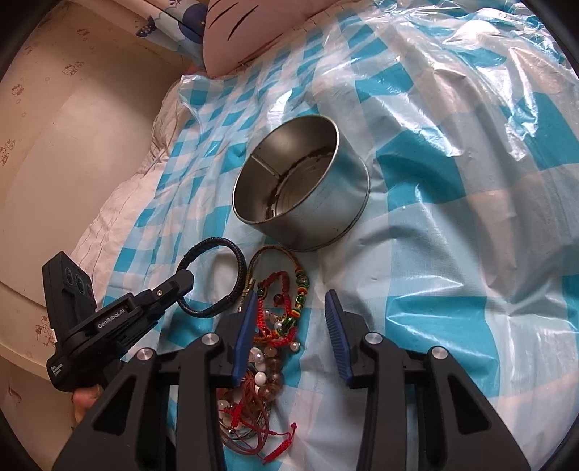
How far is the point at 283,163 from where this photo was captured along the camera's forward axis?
0.643 ft

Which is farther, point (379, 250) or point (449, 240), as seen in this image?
point (379, 250)

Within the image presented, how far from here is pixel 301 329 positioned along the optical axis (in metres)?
0.136

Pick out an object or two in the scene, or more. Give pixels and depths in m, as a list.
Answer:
- checked plastic sheet (452, 254): 0.093 m

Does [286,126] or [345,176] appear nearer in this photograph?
[345,176]

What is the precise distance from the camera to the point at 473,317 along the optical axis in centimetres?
7.4

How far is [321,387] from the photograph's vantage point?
106 millimetres

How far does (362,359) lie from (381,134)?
148mm

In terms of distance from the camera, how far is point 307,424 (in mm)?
93

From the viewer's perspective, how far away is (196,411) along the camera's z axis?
0.044 m

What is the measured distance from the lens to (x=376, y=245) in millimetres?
126

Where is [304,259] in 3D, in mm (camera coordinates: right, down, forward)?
(10, 12, 166)

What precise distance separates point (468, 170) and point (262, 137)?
0.233 metres

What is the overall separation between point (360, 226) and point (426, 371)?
99 mm

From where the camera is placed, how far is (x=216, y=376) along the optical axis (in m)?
0.064

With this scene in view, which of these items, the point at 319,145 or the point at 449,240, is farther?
the point at 319,145

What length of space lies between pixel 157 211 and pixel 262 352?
0.421 meters

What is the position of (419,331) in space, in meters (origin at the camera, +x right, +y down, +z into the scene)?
(0.058, 0.040, 0.083)
